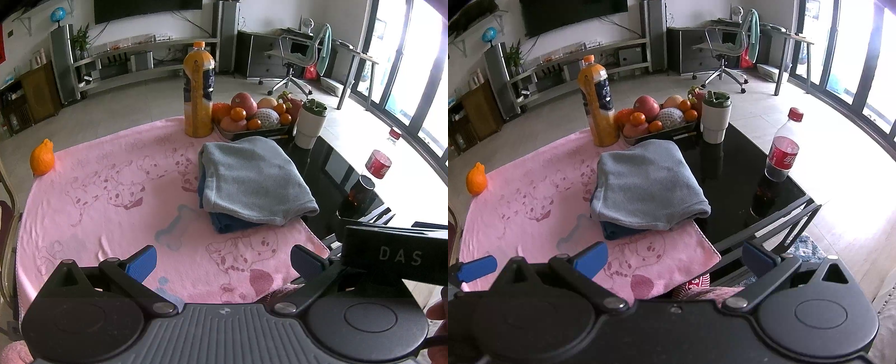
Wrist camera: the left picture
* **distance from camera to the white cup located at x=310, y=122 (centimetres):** 56
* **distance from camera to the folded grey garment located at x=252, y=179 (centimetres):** 44
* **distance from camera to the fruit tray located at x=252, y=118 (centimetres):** 62
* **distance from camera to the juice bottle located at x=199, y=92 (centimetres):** 51
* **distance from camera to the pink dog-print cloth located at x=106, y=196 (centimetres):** 45
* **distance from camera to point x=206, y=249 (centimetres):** 39
